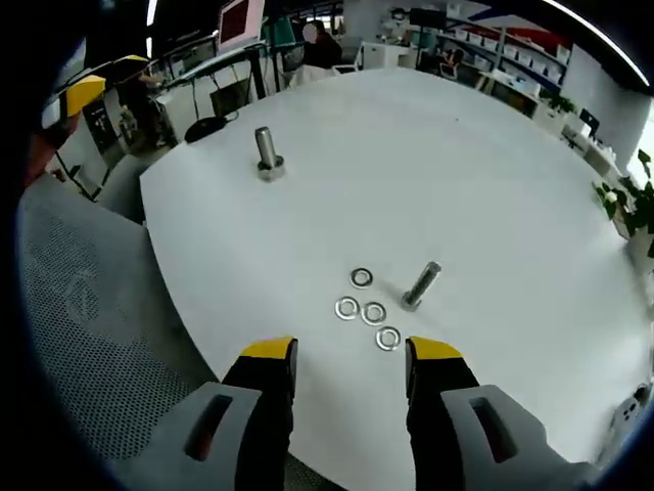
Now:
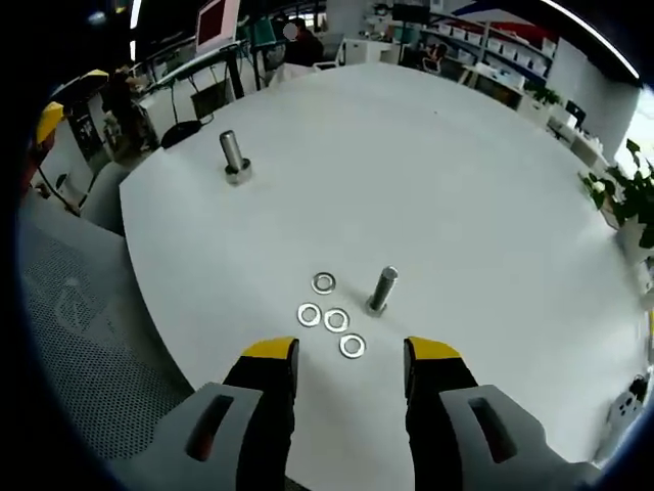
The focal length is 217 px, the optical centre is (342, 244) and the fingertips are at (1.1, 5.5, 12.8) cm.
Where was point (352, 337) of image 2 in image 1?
[388, 330]
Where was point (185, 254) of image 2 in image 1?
[215, 246]
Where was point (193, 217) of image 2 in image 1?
[224, 210]
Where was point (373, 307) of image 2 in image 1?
[409, 302]
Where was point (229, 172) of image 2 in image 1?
[261, 168]
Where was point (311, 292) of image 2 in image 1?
[348, 286]
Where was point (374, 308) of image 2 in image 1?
[409, 303]
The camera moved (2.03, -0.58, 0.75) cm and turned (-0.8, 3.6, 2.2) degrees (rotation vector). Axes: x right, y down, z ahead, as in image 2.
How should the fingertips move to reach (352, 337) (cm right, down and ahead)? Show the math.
Same point in image 1: (388, 330)
Lens distortion: too large to triangulate
Depth ≈ 14.9 cm
Right of the camera ≈ 0.8 cm
Down from the camera ≈ 6.8 cm
From the fingertips = (right, down, depth) − fingertips = (0.8, 6.8, 14.9) − (1.1, 5.5, 12.8) = (-0.3, 1.3, 2.1) cm
Between the fingers? no
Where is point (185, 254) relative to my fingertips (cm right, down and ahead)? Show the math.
Same point in image 1: (215, 246)
Lens distortion: too large to triangulate
Depth ≈ 18.6 cm
Right of the camera ≈ -16.7 cm
Down from the camera ≈ 1.0 cm
From the fingertips = (right, down, depth) − fingertips = (-16.7, 1.0, 18.6) − (1.1, 5.5, 12.8) = (-17.8, -4.5, 5.8) cm
Between the fingers? no
